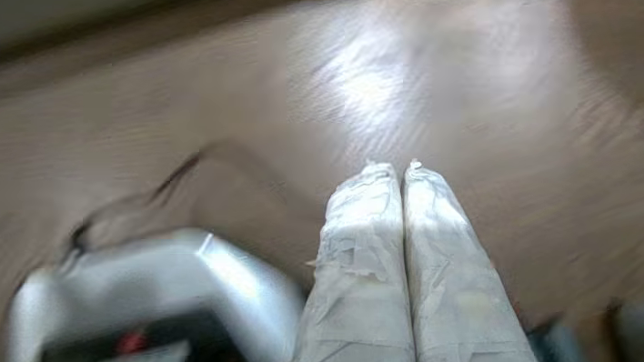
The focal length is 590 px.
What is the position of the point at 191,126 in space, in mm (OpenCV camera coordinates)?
(-222, -91, 1025)

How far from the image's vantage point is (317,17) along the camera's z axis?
3.301 ft

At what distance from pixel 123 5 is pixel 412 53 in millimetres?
473

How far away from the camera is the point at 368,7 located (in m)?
1.00

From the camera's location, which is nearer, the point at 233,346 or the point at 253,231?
the point at 233,346

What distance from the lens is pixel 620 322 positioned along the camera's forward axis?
0.90 meters

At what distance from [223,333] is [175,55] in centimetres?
50.7

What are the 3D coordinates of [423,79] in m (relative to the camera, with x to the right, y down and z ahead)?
(0.171, -0.169, 0.988)

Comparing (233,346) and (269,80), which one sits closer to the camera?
(233,346)

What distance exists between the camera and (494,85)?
3.200 feet

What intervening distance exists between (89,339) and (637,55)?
945 millimetres

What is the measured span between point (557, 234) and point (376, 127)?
0.35m

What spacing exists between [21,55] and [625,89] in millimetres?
1031

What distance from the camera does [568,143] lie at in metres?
0.96

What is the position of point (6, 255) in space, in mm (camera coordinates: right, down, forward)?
(-557, 133, 1051)

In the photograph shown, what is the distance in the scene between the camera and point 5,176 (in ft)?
3.45

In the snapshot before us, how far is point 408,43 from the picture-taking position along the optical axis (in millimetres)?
991

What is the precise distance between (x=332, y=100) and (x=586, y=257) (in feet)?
1.65

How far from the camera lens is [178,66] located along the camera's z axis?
102.8 cm

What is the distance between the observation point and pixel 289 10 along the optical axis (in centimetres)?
101.1

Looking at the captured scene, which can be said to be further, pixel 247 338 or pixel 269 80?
pixel 269 80
